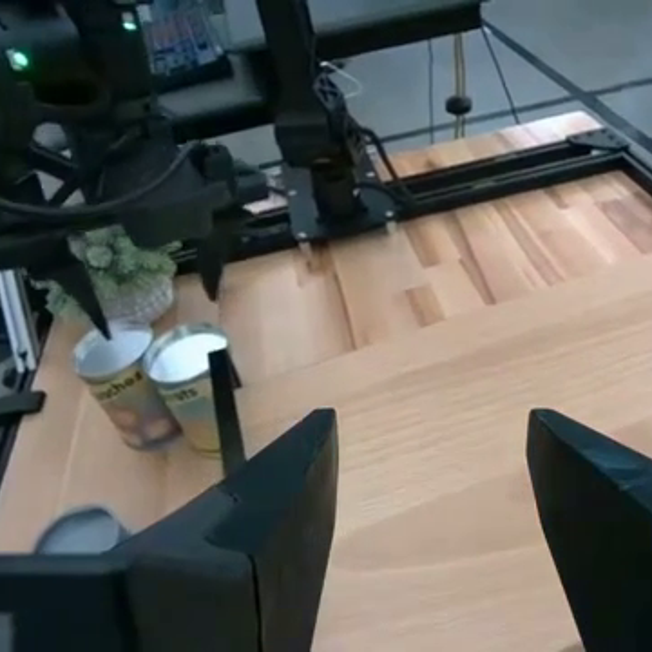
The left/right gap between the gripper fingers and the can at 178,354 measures 17.5 centimetres to the left.
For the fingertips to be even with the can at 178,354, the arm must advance 33.6 centimetres.
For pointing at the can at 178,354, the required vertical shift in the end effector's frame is down.
